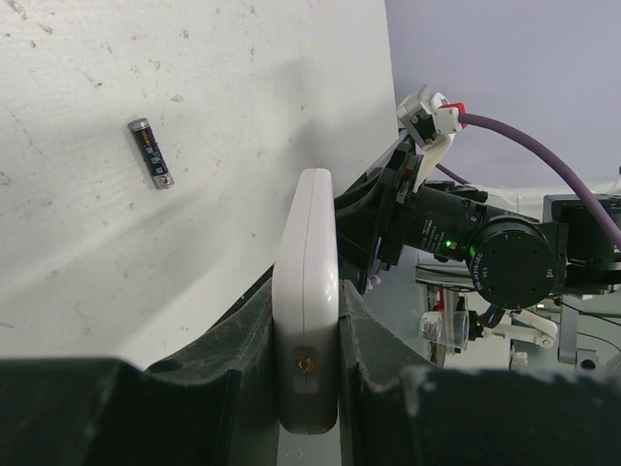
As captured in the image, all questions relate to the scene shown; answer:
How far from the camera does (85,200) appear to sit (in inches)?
8.67

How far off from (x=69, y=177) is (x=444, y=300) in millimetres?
1034

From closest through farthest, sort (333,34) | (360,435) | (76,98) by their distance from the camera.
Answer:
(360,435) < (76,98) < (333,34)

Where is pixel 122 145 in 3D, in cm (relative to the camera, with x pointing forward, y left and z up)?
(23.9, 10.5, 4.9)

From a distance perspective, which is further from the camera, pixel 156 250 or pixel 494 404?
pixel 156 250

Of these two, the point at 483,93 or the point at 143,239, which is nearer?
the point at 143,239

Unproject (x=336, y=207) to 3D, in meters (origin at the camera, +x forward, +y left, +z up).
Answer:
(0.423, -0.026, 0.026)

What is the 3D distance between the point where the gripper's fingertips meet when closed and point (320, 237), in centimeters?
3.8

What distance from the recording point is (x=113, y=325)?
0.236 m

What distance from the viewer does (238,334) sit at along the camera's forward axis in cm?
9.2

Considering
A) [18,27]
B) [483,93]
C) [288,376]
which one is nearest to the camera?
[288,376]

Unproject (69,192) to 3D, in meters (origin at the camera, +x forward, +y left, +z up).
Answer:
(0.213, 0.120, 0.020)

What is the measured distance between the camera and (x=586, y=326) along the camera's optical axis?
0.795m

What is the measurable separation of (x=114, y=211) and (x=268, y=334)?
17.8 cm

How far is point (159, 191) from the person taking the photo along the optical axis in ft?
0.867

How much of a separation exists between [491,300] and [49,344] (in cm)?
27.2

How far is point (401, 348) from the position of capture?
81mm

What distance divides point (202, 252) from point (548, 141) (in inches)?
25.59

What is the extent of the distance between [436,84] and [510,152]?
7.10 inches

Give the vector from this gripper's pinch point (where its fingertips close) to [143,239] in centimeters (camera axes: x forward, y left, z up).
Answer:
(10.4, 10.0, 1.5)

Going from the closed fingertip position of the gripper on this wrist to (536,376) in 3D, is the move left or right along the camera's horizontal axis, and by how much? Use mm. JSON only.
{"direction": "right", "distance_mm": 17}

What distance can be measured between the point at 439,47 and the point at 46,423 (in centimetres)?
79.0

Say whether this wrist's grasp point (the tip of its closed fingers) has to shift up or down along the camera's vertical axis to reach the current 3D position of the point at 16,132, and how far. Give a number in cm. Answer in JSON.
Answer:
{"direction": "up", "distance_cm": 6.3}

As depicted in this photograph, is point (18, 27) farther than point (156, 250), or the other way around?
point (156, 250)

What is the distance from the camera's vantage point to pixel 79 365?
34mm

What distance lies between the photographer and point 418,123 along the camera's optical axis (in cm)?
31.8

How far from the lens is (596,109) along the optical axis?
0.649 metres
